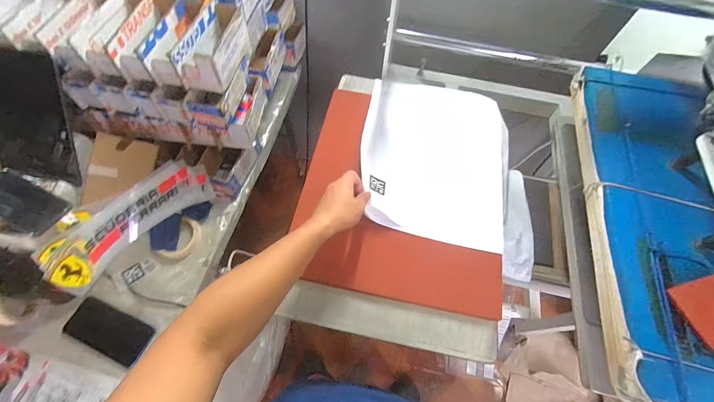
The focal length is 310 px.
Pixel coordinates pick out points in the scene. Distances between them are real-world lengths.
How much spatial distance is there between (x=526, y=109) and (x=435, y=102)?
60.5 centimetres

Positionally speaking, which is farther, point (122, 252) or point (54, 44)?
point (122, 252)

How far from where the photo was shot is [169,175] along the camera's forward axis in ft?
2.376

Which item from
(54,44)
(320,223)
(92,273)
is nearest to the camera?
(320,223)

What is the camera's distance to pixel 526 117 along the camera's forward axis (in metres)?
1.201

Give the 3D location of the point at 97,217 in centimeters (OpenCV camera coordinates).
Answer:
(-56.1, 3.6, 66.6)

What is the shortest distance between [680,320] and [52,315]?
111.9 cm

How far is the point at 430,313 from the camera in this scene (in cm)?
55.7

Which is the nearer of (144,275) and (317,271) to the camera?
(317,271)

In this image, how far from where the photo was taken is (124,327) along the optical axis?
67.6 cm

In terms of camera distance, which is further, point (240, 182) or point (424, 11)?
point (424, 11)

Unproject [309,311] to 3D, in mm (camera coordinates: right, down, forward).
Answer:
(-85, 198, 549)

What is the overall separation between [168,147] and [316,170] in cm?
38.5

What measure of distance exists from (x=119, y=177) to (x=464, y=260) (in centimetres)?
75.9

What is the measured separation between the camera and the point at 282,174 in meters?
1.801

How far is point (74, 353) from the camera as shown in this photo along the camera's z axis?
63.3cm

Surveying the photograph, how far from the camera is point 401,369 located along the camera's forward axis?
1.331m

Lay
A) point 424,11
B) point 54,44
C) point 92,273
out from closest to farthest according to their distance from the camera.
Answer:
point 54,44 < point 92,273 < point 424,11

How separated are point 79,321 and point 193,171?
15.15 inches

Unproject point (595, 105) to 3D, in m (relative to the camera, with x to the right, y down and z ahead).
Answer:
(0.482, -0.194, 0.623)

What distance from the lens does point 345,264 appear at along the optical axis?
0.585m

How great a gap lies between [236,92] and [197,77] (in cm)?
9.8

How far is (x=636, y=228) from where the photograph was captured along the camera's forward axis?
49.5cm
